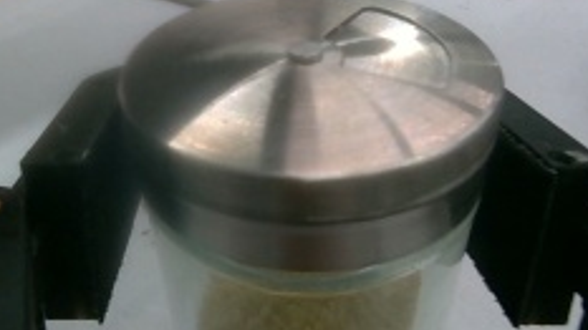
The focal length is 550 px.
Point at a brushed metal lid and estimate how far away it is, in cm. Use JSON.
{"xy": [309, 96], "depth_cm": 6.9}
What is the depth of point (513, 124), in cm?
8.0
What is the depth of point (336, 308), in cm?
6.6
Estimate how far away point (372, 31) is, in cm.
8.1
